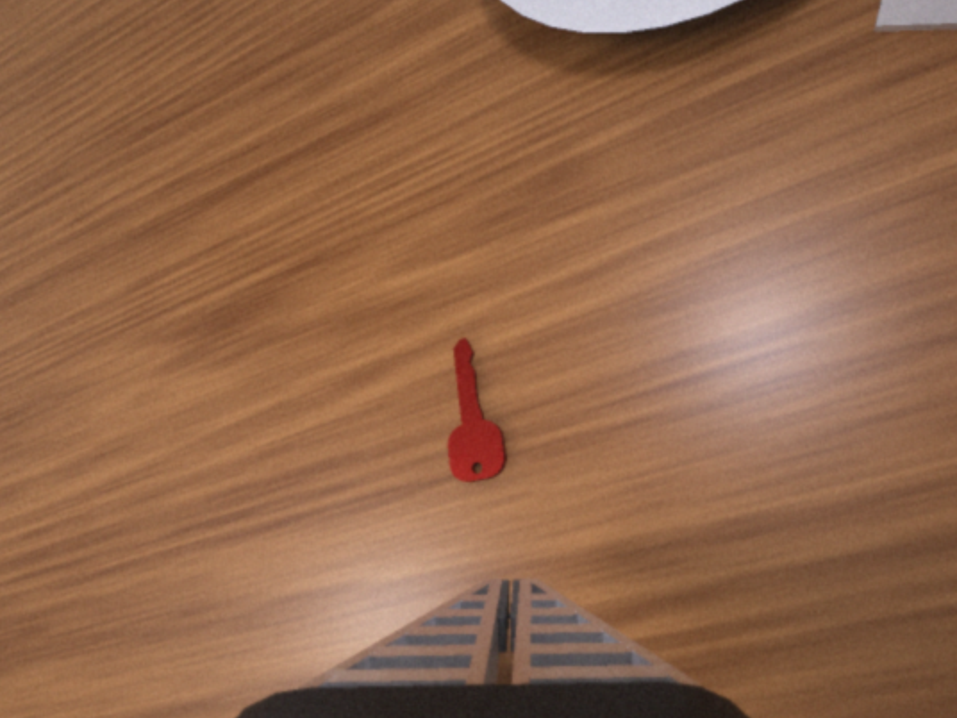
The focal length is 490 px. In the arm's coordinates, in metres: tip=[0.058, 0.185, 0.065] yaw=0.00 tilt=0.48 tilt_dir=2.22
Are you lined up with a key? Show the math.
Key: at (474, 427)
Where the gripper would land: (544, 580)
Error right in the picture ≈ -0.024 m
Error up in the picture ≈ 0.051 m
Picture right, in the arm's axes = (cos(yaw), sin(yaw)) = (cos(0.00), sin(0.00)) = (1.000, 0.000)
Picture up, in the arm's axes = (-sin(yaw), cos(yaw)) = (0.000, 1.000)
Move = error right × picture right + error up × picture up = -0.024 × (1.000, 0.000) + 0.051 × (0.000, 1.000) = (-0.024, 0.051) m
New position = tip + move = (0.058, 0.185) + (-0.024, 0.051) = (0.034, 0.236) m
Distance to move = √((-0.024)² + 0.051²) = 0.056 m
Lined up (within 0.02 m)? 0.056 ≥ 0.02, so no
